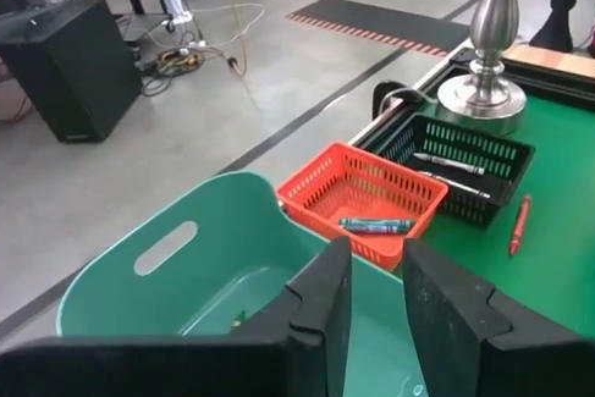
Of the blue crayon at x=373, y=227 and the black basket at x=461, y=156, which is closer to the fingertips on the gripper? The blue crayon.
Looking at this image, is the red crayon at x=518, y=221 placed to the right or the left of the orange basket at x=363, y=192? Right.
Which way in the image, up or down, should the robot move the red crayon at x=518, y=221 to put it at the black basket at x=461, y=156? Up.
